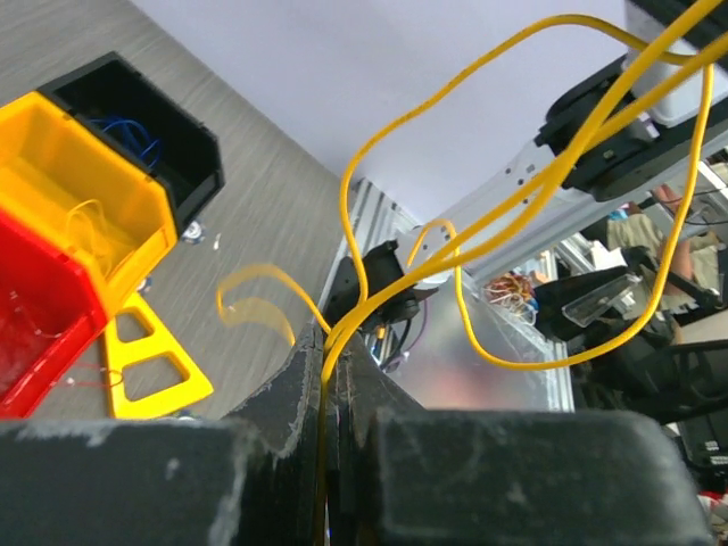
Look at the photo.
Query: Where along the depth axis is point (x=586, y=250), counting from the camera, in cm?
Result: 145.4 cm
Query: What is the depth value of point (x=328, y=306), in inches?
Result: 25.8 in
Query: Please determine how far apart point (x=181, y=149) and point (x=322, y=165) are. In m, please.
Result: 0.297 m
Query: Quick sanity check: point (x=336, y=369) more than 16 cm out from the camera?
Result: no
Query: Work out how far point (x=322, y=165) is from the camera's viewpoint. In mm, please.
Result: 827 mm
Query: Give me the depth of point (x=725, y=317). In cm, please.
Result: 380.0 cm
